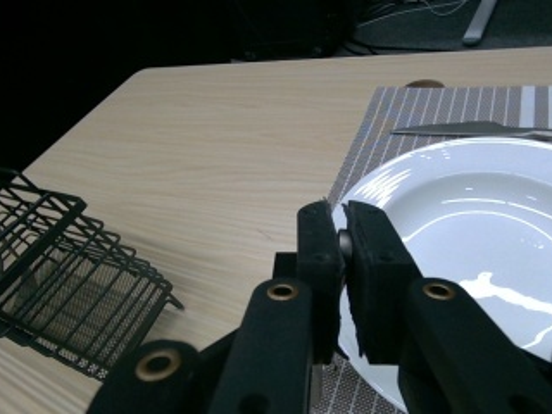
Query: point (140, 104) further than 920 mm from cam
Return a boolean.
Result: False
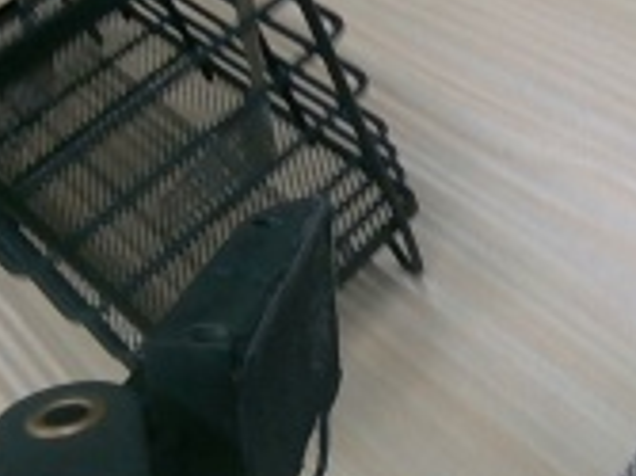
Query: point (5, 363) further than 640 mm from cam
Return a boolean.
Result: False
